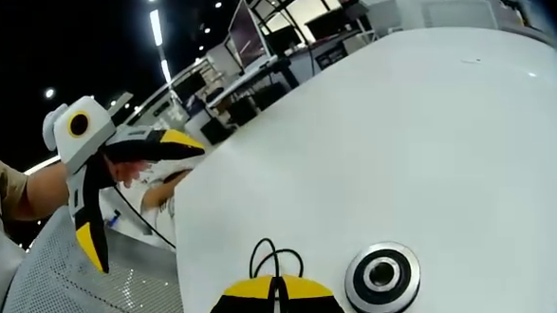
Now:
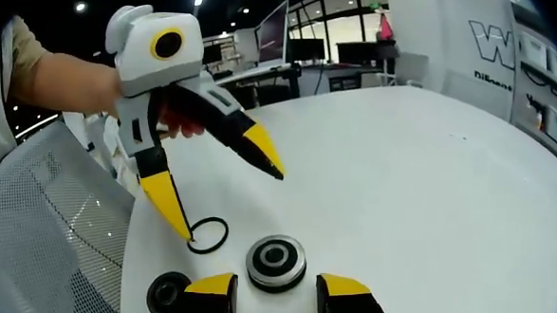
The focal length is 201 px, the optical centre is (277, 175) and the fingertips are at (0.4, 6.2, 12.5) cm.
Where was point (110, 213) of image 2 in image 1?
[158, 281]
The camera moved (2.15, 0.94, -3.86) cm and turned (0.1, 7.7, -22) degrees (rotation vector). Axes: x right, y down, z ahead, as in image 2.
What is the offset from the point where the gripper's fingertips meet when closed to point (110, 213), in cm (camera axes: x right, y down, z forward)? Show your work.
Match in image 1: (158, 281)
Lens distortion: too large to triangulate
Estimated depth ≈ 20.8 cm
Right of the camera ≈ -23.6 cm
Down from the camera ≈ 5.4 cm
Offset = (right, down, depth) - fingertips = (-23.6, 5.4, 20.8) - (0.4, 6.2, 12.5) = (-24.0, -0.8, 8.3) cm
Between the fingers? no
